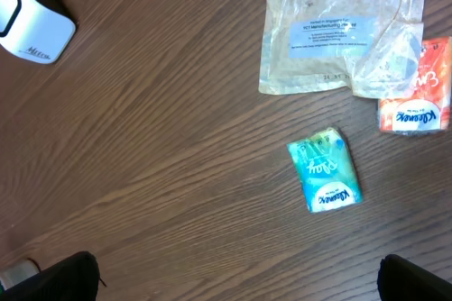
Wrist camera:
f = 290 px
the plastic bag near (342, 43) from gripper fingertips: 22.9 cm.
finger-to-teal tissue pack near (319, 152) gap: 19.6 cm.
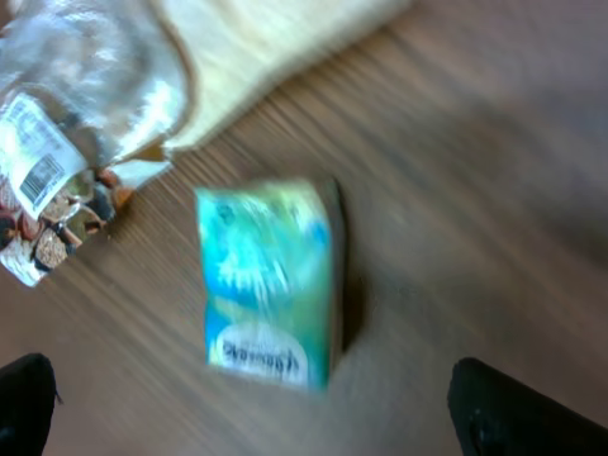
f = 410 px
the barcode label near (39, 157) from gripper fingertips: 15.4 cm.
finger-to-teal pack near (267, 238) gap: 5.5 cm.
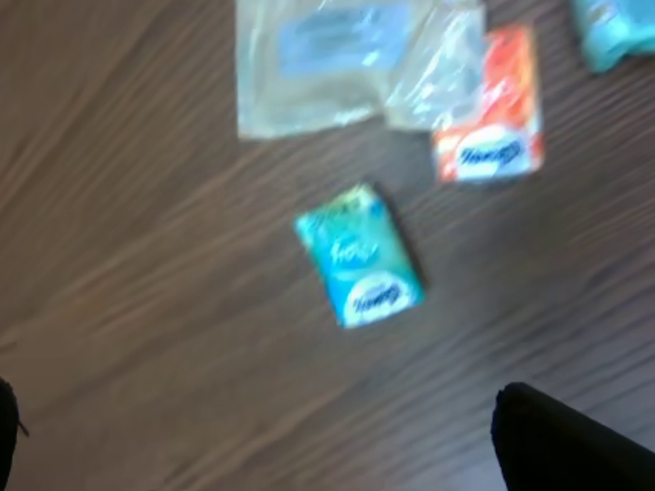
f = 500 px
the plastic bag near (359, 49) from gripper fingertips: 22.2 cm.
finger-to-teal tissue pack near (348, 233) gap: 19.2 cm.
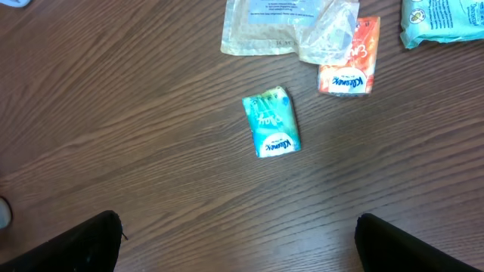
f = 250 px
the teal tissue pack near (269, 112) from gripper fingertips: 18.6 cm.
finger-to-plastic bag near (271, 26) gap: 22.7 cm.
